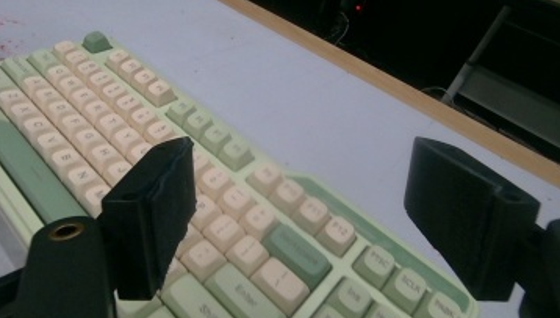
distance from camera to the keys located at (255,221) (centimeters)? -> 19.4
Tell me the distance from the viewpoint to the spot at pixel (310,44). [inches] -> 20.4
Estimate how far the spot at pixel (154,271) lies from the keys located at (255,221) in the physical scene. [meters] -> 0.124
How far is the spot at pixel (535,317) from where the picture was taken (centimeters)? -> 6.6
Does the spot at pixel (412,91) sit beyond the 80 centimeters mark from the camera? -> Nope
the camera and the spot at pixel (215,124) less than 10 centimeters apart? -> Nope
